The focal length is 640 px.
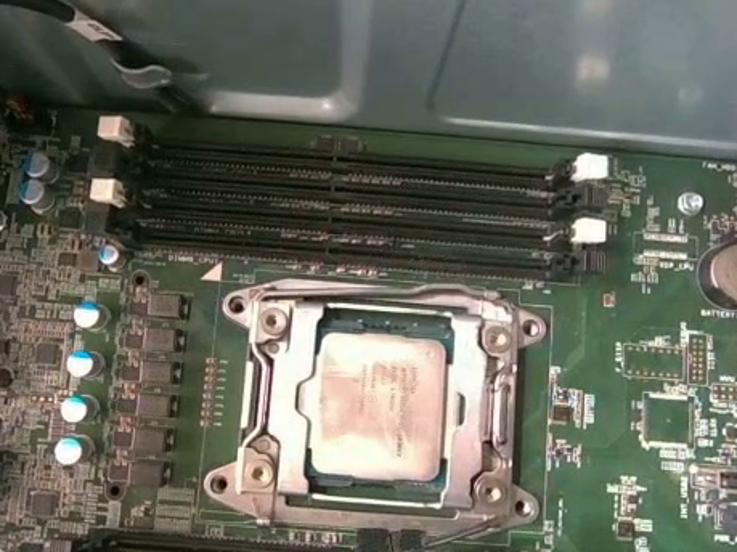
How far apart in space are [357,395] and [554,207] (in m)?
0.09

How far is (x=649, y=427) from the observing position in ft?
0.66

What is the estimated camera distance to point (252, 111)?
0.701ft

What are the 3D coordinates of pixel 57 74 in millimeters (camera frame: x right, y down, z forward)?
(-96, -62, 196)

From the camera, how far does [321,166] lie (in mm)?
208

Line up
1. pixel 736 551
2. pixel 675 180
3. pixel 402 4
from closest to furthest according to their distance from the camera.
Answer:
pixel 402 4 < pixel 736 551 < pixel 675 180

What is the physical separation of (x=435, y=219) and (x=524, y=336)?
0.05 m

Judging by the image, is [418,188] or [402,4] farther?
[418,188]

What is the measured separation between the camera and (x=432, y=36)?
0.16 m

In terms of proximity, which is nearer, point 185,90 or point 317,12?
point 317,12

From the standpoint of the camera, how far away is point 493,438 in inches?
7.55

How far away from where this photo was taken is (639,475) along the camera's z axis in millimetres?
198

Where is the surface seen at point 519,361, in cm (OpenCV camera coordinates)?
(4.8, 2.7, 20.3)

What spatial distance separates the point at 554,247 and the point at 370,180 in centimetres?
6.3

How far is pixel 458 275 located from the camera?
0.21 m

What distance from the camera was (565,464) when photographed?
19.7 centimetres

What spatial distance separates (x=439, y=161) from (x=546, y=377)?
0.256 feet

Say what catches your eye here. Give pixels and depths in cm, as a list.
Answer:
- coin battery (732, 271): 20.6 cm
- silvery cpu cover (265, 387): 19.2 cm
